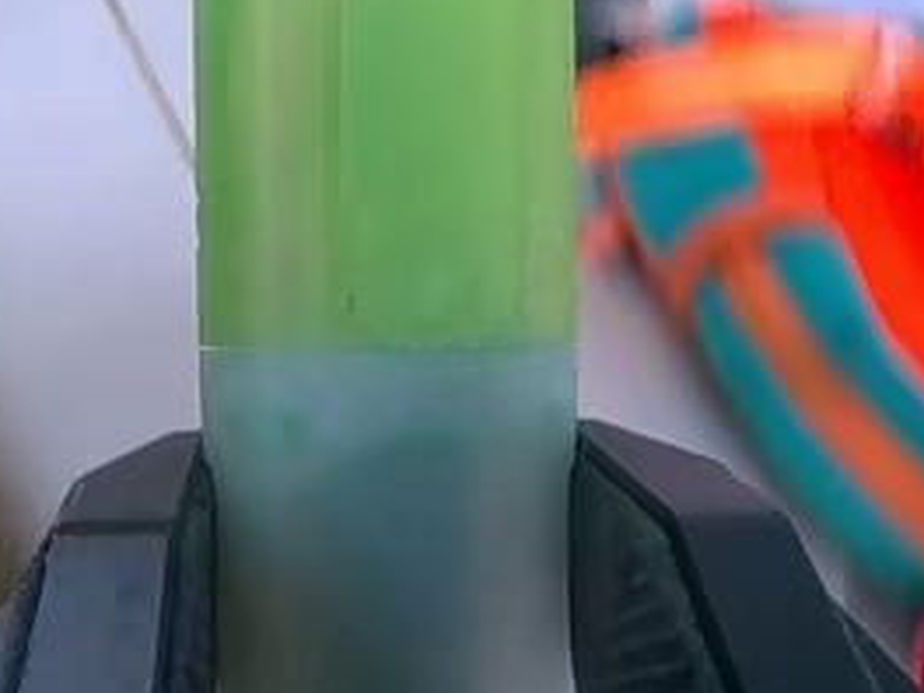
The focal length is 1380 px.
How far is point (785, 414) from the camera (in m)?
0.459
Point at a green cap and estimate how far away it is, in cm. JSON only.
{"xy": [383, 96], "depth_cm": 8.8}
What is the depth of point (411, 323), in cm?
8.9
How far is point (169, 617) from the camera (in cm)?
7.2
